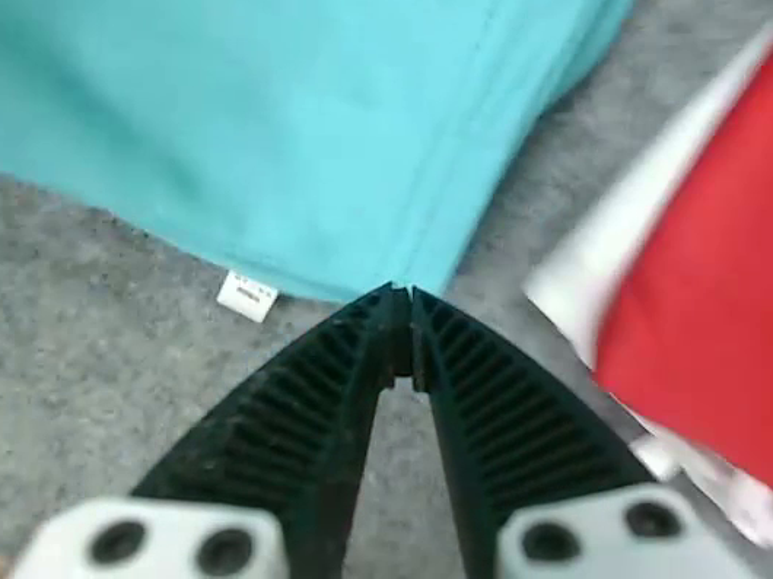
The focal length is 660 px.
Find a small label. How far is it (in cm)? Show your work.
Position in the image: (248, 298)
Endpoints: (224, 284), (269, 307)
Apparent size = sqrt((269 - 224)^2 + (307 - 284)^2) = 51 px
Real size: about 1.4 cm
Depth = focal length * real size / apparent size = 660 * 1.4 / 51 = 18.1 cm
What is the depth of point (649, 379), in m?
0.16
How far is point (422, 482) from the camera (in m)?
0.21
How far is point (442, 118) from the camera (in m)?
0.17
